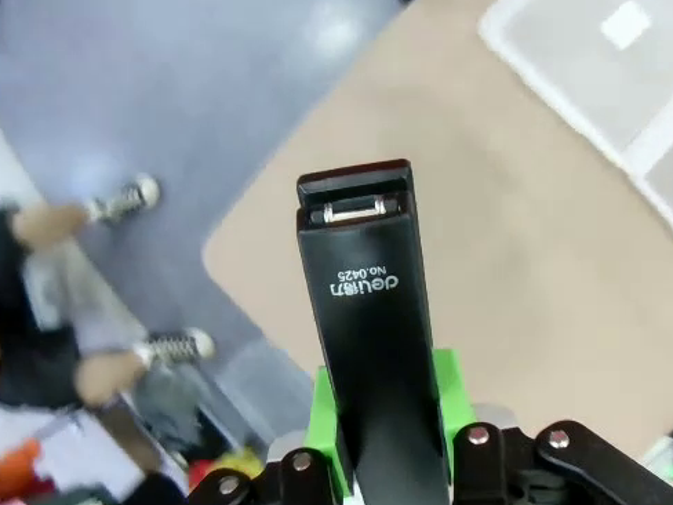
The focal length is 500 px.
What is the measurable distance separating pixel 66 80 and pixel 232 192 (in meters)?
0.90

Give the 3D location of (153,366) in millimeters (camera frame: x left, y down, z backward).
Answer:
(634, 390, -1623)

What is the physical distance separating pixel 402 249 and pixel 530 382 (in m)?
0.51

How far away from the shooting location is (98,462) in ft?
5.31

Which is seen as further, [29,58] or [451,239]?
[29,58]

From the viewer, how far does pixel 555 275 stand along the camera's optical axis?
20.52 inches

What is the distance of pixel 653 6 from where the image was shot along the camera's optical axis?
43.3cm

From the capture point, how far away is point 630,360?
511 millimetres

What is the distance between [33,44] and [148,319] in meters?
1.28

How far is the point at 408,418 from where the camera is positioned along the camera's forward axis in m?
0.12

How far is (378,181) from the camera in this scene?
0.12m

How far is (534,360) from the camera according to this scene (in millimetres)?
544

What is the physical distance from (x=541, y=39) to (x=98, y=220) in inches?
59.18

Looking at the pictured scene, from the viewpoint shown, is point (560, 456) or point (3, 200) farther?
point (3, 200)

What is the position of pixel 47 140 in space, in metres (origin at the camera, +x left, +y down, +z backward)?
(1.192, -0.450, -1.784)

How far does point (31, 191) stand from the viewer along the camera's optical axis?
1840 mm

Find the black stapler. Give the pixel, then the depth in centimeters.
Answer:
(374, 329), 11.6 centimeters

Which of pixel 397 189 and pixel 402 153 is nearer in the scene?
pixel 397 189
